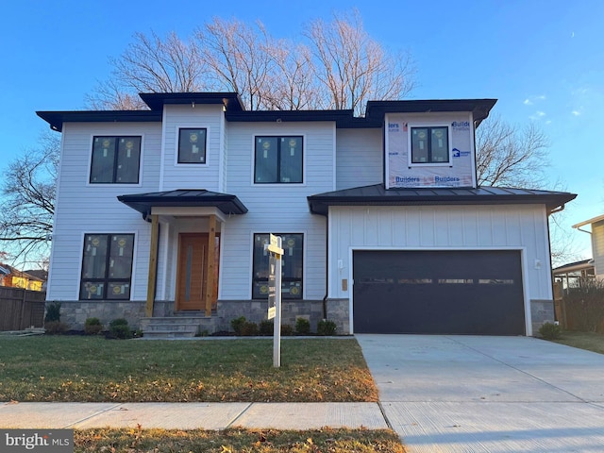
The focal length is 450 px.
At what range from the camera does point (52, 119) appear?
47.5ft

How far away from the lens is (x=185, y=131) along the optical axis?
45.5ft

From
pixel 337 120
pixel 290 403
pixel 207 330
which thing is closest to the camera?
pixel 290 403

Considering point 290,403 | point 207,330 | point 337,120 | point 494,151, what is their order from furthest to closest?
point 494,151
point 337,120
point 207,330
point 290,403

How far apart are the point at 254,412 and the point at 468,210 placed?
367 inches

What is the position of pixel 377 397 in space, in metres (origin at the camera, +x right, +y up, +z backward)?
(0.89, -2.04, -5.38)

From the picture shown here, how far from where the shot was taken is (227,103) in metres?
13.8

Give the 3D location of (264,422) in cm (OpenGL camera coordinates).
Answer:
(-36, -190, -438)

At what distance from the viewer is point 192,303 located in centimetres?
1410

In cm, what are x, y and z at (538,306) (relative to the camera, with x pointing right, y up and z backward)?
(611, -206, -1168)

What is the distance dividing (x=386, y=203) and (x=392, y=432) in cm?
868

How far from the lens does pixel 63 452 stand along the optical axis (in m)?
3.59

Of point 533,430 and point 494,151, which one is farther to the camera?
point 494,151

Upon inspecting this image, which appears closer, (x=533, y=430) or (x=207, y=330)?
(x=533, y=430)

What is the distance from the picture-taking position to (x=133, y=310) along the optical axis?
43.7 ft

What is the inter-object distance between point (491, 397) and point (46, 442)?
4691 mm

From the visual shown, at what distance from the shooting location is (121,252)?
13758mm

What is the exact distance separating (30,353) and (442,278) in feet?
31.6

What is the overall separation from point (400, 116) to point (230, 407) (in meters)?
11.0

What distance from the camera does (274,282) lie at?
23.5 feet

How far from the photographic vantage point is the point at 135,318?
13.2 metres

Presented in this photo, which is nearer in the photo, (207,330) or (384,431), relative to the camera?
(384,431)

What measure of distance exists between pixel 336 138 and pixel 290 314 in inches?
228
